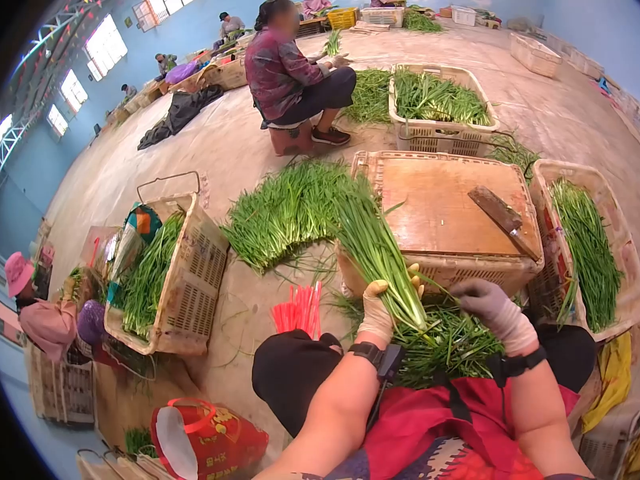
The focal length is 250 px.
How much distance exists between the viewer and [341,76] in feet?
3.444

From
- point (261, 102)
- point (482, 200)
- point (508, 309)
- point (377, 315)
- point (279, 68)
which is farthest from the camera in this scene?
point (261, 102)

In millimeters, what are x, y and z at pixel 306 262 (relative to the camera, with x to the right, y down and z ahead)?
(-59, 96, 1052)

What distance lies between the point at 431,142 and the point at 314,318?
0.878 metres

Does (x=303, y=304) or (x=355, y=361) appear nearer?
(x=355, y=361)

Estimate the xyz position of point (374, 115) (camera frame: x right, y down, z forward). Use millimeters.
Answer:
(336, -815, 1431)

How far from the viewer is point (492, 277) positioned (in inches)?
21.36

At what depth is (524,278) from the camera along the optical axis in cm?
50.9

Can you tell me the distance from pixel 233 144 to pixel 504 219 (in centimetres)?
175.1

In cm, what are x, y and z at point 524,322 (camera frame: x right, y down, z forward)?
(33.0, 13.7, 28.2)

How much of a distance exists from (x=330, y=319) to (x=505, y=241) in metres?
0.665

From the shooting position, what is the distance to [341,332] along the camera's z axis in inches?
34.35

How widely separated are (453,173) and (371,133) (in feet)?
2.806

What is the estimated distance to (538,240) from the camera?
1.586ft

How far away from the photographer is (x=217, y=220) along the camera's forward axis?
129.5cm

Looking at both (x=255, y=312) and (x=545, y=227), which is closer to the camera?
(x=545, y=227)

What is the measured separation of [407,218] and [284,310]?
0.603 metres

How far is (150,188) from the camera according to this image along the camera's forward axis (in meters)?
1.577

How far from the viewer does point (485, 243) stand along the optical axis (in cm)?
51.4

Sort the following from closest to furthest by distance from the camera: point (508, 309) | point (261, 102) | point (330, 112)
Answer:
point (508, 309)
point (261, 102)
point (330, 112)

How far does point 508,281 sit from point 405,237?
1.148 feet

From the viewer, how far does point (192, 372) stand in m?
0.928

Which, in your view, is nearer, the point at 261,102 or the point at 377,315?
the point at 377,315
